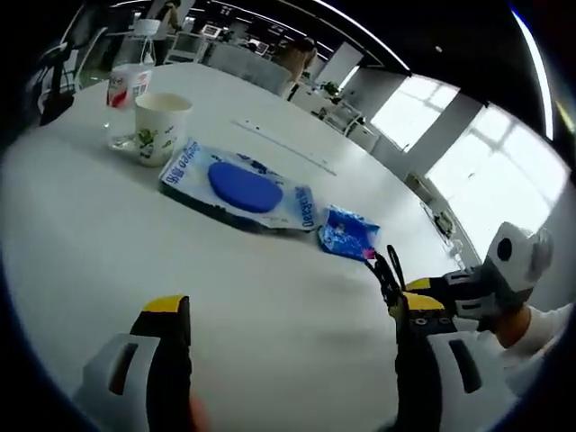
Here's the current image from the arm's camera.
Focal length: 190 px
Prompt: What distance separates the paper cup at <160, 126> from the camera in centimetres? Leave out the unit.
Response: 15.2

Prompt: Can you tell how far the flat wipes pack at <236, 187> is from the camera in centimetres? Leave out the unit.
Response: 23.4

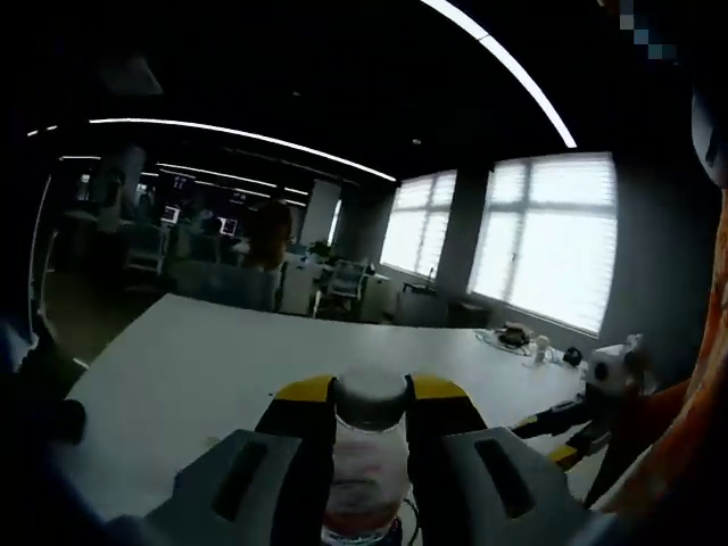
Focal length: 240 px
Prompt: What distance separates the spot at pixel <447, 313> from the camera in centimetres? Leave out the unit.
Response: 171.6

Prompt: Can you tell how far the spot at pixel <388, 423> is from the camera in centimetres? Leave out the unit.
Response: 9.1

